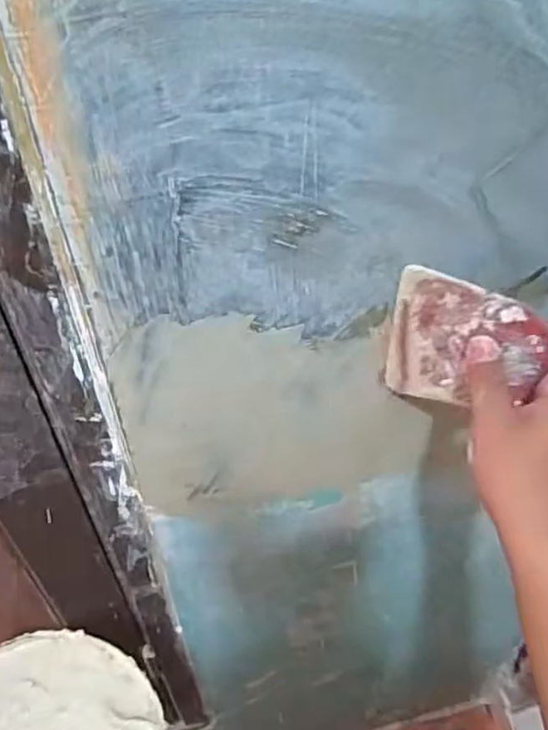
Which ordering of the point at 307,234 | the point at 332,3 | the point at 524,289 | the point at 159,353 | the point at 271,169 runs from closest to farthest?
1. the point at 332,3
2. the point at 271,169
3. the point at 307,234
4. the point at 159,353
5. the point at 524,289

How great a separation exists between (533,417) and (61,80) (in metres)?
0.317

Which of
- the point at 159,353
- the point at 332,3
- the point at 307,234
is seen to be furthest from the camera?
the point at 159,353

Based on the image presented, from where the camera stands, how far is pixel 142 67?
27.4 centimetres

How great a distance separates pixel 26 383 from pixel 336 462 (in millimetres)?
273

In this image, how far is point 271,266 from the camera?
14.81 inches

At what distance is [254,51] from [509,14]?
12.3 cm

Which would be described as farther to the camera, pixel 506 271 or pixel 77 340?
pixel 506 271

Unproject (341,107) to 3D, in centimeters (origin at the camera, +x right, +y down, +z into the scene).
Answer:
(3.3, -12.7, 31.6)

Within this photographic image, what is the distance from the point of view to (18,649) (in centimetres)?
41.5

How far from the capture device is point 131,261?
0.346 m

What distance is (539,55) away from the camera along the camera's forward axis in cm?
32.4

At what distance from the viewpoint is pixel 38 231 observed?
1.044ft

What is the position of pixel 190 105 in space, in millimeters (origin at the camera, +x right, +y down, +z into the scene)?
(-39, -120, 292)

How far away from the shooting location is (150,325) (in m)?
0.384

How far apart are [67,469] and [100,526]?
87mm

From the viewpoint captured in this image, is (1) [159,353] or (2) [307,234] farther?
(1) [159,353]

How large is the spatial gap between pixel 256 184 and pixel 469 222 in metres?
0.139

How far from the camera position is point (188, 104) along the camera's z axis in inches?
11.48

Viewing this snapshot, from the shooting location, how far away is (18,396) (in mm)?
406

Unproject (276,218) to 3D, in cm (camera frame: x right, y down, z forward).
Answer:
(0.1, -8.1, 35.2)

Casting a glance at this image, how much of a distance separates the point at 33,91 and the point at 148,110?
5.0cm

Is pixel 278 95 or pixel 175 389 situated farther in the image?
pixel 175 389
